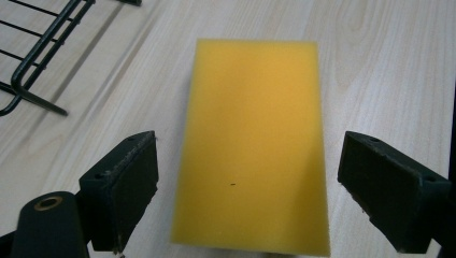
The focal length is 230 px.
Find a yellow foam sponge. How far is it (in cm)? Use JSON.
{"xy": [251, 195], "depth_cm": 10.5}
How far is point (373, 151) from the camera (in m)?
0.078
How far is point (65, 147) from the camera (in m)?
0.153
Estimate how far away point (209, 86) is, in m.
0.124
